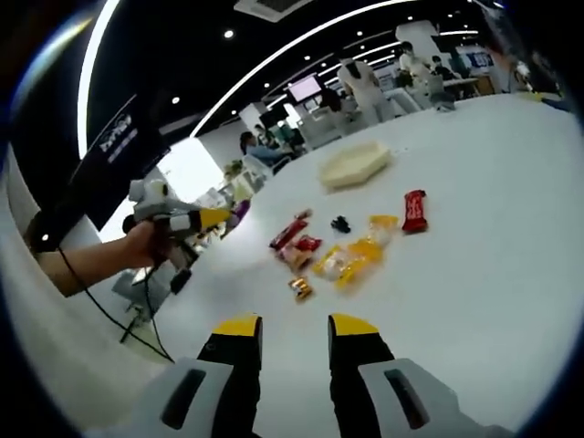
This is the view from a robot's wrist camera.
Tell me the distance from the camera to the point at column 443, row 287. Measure in cm.
Answer:
About 13.6cm.
please estimate depth for the point at column 249, row 279
Measure in cm.
Answer:
About 34.3cm.
does the point at column 309, row 95 exceed 400cm in distance from the camera
(Y/N)
Answer:
N.
